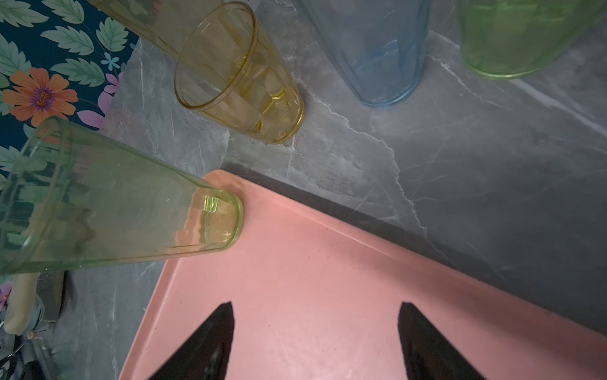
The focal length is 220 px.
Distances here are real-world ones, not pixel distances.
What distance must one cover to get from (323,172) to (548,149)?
153 mm

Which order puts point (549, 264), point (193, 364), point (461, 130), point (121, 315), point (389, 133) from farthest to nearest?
point (121, 315) → point (389, 133) → point (461, 130) → point (549, 264) → point (193, 364)

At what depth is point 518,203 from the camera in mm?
135

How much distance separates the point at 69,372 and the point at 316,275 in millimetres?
403

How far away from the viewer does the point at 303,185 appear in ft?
0.702

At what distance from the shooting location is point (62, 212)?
116mm

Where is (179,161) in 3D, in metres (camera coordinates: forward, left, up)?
(0.318, 0.170, 0.038)

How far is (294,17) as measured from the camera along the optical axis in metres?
0.271

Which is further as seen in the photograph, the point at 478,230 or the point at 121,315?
the point at 121,315

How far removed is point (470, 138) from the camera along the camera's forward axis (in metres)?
0.155

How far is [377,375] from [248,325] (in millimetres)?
114

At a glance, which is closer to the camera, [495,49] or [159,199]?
[495,49]

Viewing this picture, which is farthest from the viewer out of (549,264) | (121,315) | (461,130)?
(121,315)

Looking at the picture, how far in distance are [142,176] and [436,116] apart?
0.216m

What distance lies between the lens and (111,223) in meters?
0.139

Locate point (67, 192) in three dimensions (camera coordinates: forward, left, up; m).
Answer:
(0.117, 0.116, -0.001)

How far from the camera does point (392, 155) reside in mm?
179

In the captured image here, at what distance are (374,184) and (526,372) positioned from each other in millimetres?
132

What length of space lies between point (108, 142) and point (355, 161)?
0.173 metres

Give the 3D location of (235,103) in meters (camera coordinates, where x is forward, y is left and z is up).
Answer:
(0.162, 0.048, 0.058)

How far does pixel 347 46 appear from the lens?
4.98 inches

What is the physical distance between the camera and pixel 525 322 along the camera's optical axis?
12.1 cm

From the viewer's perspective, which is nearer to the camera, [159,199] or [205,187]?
[159,199]
